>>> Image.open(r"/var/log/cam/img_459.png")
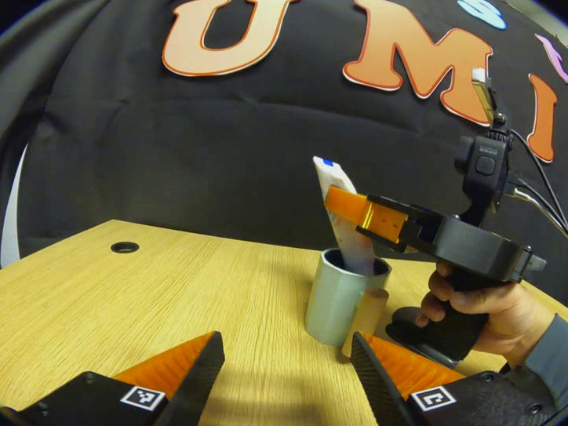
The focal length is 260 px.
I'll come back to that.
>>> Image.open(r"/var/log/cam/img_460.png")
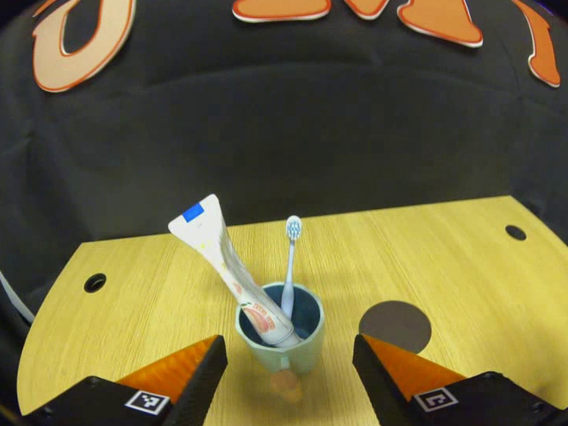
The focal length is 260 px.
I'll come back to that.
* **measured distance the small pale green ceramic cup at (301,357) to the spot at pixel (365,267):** 239 mm.
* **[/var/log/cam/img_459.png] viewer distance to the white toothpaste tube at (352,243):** 239 mm.
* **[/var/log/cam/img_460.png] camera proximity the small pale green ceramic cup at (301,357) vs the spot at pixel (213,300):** The small pale green ceramic cup at (301,357).
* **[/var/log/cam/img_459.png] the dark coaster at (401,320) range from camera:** 292 mm.
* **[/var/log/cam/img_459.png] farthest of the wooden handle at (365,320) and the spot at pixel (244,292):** The spot at pixel (244,292).
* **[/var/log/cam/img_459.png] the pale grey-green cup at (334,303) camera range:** 243 mm.
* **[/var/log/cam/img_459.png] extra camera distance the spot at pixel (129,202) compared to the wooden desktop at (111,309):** 296 mm.
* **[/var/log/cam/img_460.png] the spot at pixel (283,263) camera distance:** 429 mm.
